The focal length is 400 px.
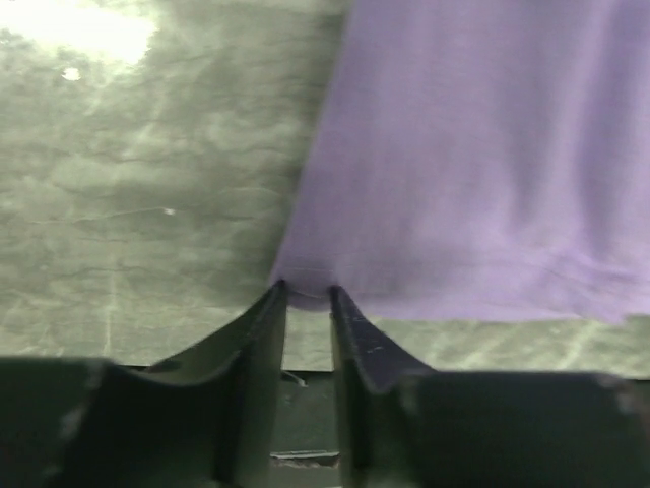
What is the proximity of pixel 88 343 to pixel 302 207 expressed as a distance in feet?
0.333

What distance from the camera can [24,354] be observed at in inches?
6.00

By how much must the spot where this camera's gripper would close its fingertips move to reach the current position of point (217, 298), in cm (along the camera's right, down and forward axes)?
(-3.4, 0.2, 0.2)

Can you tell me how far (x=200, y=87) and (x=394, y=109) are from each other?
0.054m

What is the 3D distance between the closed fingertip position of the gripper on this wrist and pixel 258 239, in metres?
0.029

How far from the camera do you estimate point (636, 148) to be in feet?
0.446

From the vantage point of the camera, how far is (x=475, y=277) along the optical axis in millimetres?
161

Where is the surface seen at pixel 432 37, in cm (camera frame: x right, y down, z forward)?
(2.9, -5.6, 10.5)

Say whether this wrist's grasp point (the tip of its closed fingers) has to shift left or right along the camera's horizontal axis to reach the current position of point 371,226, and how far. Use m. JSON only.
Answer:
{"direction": "right", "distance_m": 0.023}

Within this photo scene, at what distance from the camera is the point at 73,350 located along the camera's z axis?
6.12 inches

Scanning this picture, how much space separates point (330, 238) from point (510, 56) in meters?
0.077

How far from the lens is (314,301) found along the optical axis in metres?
0.159

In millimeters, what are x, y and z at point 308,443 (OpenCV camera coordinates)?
(-9, 113, 226)

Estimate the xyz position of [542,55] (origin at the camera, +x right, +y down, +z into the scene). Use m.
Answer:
(0.063, -0.055, 0.113)

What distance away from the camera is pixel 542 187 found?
14.0cm

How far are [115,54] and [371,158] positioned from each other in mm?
74

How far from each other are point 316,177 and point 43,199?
0.081 metres

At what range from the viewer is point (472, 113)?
0.395ft

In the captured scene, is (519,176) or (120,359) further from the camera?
(120,359)

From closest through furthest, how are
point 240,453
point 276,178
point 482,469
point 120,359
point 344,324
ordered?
point 482,469
point 240,453
point 344,324
point 276,178
point 120,359

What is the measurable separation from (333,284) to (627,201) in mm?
113

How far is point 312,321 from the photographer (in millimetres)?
169

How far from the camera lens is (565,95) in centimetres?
12.2

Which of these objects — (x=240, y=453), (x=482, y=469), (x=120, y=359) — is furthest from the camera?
(x=120, y=359)

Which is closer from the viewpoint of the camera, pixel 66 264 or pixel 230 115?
pixel 230 115

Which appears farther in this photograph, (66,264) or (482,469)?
(66,264)

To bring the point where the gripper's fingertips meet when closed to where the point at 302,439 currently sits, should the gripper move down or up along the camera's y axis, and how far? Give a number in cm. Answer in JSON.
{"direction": "down", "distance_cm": 9.1}
